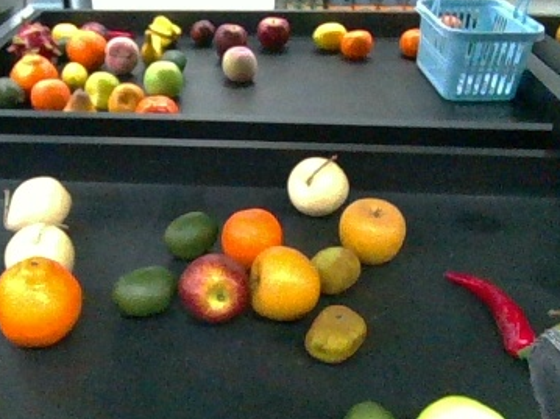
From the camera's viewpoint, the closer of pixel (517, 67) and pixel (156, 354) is pixel (156, 354).
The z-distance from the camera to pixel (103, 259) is 842 mm.
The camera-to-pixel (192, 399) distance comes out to 638 mm.
